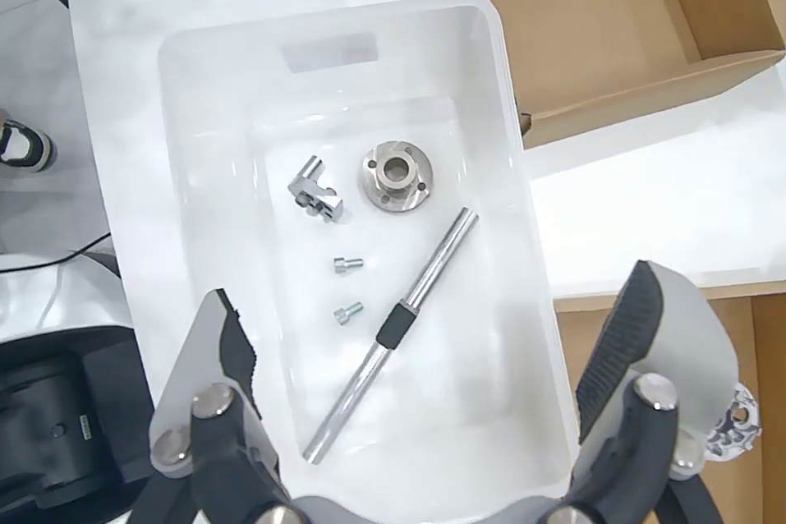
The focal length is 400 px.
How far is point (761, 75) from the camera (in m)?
0.355
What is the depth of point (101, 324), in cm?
55.5
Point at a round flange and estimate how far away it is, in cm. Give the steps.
Pixel: (394, 172)
Endpoints: (360, 176), (432, 176)
Span in the image = 432 - 360 = 72 px
True span ~ 5.7 cm
Distance from the camera = focal length * true span / span in the image = 400 * 5.7 / 72 = 31.7 cm
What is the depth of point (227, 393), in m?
0.079
